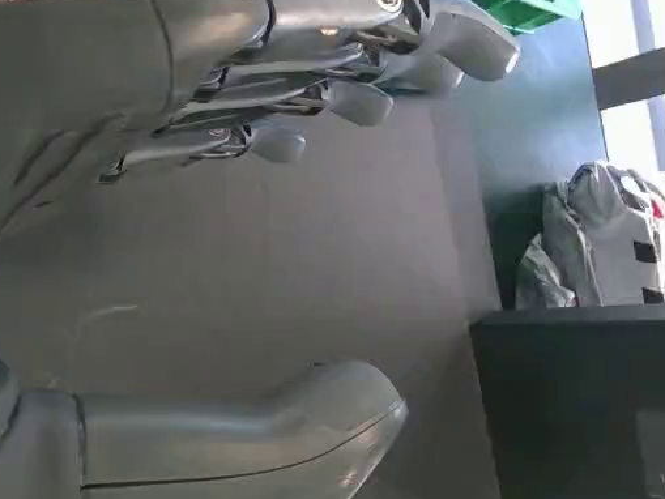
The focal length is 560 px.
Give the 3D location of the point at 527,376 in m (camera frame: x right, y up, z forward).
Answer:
(0.118, -0.077, 0.333)

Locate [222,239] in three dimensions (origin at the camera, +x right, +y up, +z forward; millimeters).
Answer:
(-44, 4, 231)

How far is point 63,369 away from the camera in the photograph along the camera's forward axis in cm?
18.0

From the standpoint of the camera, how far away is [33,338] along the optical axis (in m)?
0.174

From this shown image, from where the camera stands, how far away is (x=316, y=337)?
260mm

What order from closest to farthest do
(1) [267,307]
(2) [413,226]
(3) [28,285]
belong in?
1. (3) [28,285]
2. (1) [267,307]
3. (2) [413,226]

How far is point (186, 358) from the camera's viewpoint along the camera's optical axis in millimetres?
211

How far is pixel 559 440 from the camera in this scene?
0.323 m

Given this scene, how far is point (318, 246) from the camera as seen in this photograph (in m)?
0.270

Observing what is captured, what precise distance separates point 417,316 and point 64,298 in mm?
194

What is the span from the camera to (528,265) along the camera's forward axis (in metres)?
0.448

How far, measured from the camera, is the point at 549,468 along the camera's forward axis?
33.1 cm

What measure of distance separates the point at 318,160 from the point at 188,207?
81 mm

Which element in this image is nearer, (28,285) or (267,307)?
(28,285)

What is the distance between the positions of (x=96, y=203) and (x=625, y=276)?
38.8 centimetres

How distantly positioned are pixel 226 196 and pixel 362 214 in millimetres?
87

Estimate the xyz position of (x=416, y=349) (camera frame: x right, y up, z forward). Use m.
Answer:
(0.048, -0.057, 0.316)

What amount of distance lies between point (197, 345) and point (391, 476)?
0.438ft

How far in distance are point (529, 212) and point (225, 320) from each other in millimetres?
336

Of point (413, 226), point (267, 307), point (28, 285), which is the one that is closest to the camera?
point (28, 285)

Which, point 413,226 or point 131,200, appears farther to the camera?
point 413,226

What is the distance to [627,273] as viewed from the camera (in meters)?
0.426

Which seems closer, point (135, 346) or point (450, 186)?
point (135, 346)
